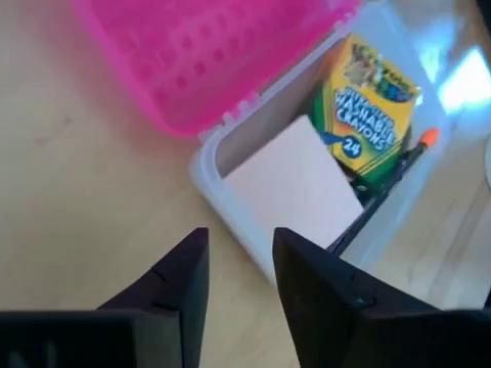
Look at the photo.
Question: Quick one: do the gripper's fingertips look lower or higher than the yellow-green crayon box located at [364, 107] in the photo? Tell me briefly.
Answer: In the photo, the gripper's fingertips appear lower than the yellow-green crayon box located at [364, 107].

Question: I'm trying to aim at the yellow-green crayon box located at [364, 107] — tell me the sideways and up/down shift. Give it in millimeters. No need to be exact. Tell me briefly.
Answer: That's 97 mm right and 29 mm up.

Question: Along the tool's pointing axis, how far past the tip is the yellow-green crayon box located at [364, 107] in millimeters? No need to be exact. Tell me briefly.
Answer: About 137 mm, forward only.

